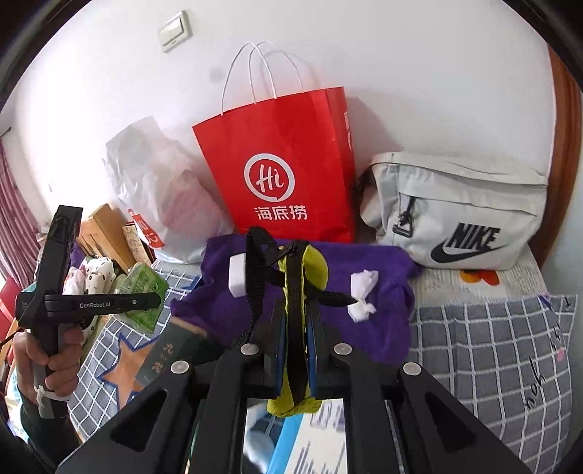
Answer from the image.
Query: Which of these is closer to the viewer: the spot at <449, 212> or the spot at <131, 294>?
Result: the spot at <131, 294>
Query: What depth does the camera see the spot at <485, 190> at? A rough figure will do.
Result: 23 cm
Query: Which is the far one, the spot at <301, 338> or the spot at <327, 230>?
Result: the spot at <327, 230>
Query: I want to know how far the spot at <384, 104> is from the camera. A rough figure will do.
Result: 30 cm
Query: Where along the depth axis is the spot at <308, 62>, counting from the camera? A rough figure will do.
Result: 29 cm
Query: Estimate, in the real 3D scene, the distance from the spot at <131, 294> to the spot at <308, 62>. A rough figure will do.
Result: 43 cm
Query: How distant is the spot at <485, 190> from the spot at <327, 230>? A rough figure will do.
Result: 27 cm
